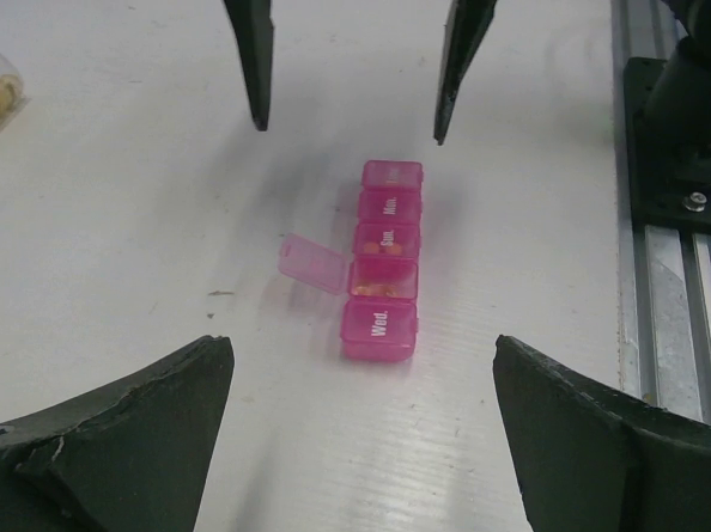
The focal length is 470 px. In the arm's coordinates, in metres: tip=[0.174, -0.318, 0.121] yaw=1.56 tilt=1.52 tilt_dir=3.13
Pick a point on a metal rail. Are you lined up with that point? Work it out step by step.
Metal rail: pixel (679, 319)
Where the gripper would land if lowered vertically: (369, 452)
Error right in the image ≈ 0.181 m
Error up in the image ≈ 0.077 m
Image right, in the arm's axes = (cos(yaw), sin(yaw)) = (cos(1.56), sin(1.56)) = (0.011, 1.000)
Image up, in the arm's axes = (-sin(yaw), cos(yaw)) = (-1.000, 0.011)
Move = error right × image right + error up × image up = 0.181 × (0.011, 1.000) + 0.077 × (-1.000, 0.011) = (-0.075, 0.182) m
Target = tip + move = (0.174, -0.318) + (-0.075, 0.182) = (0.099, -0.136) m
Distance to move = √((-0.075)² + 0.182²) = 0.197 m
Lined up (within 0.02 m)? 0.197 ≥ 0.02, so no
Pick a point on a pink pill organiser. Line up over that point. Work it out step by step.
Pink pill organiser: pixel (378, 328)
Where the gripper would land if lowered vertically: (369, 452)
Error right in the image ≈ 0.006 m
Error up in the image ≈ 0.056 m
Image right, in the arm's axes = (cos(yaw), sin(yaw)) = (cos(1.56), sin(1.56)) = (0.011, 1.000)
Image up, in the arm's axes = (-sin(yaw), cos(yaw)) = (-1.000, 0.011)
Move = error right × image right + error up × image up = 0.006 × (0.011, 1.000) + 0.056 × (-1.000, 0.011) = (-0.056, 0.007) m
Target = tip + move = (0.174, -0.318) + (-0.056, 0.007) = (0.118, -0.311) m
Distance to move = √((-0.056)² + 0.007²) = 0.056 m
Lined up to begin with (within 0.02 m)? 0.056 ≥ 0.02, so no
